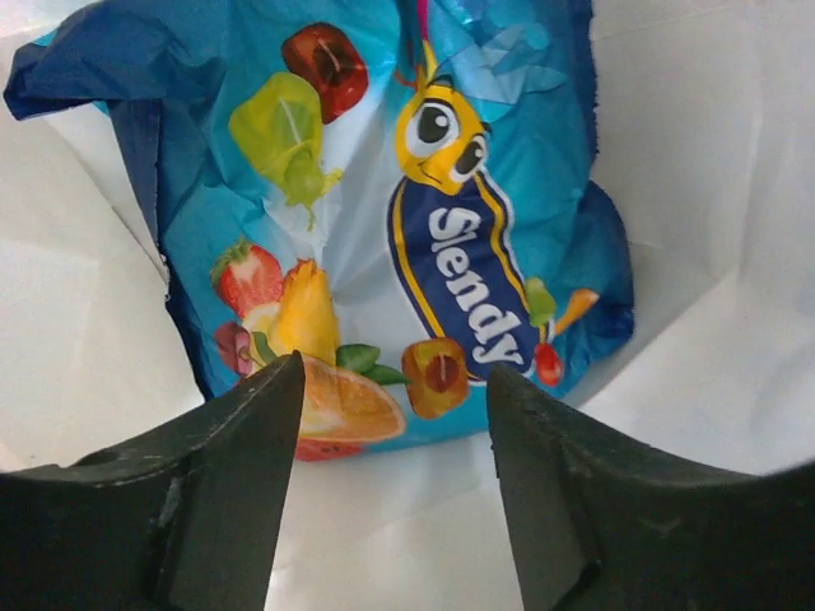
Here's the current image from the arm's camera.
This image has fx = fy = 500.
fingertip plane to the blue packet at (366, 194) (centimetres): 4.2
